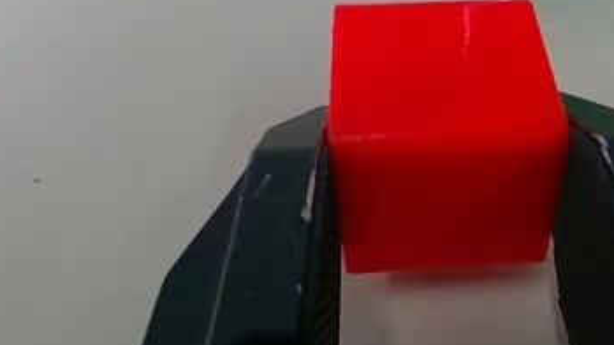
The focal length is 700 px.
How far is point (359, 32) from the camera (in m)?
0.095
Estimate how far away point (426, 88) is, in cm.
8.6
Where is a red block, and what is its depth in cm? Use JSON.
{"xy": [445, 131], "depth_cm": 8.0}
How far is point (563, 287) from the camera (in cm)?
8.1
